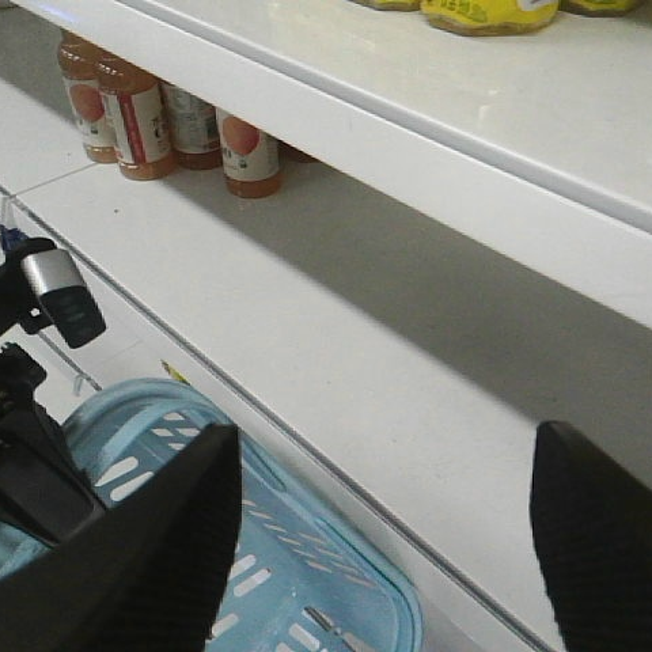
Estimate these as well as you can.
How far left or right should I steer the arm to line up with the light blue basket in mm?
left: 54
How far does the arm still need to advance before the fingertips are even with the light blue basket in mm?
300
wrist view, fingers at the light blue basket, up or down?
down
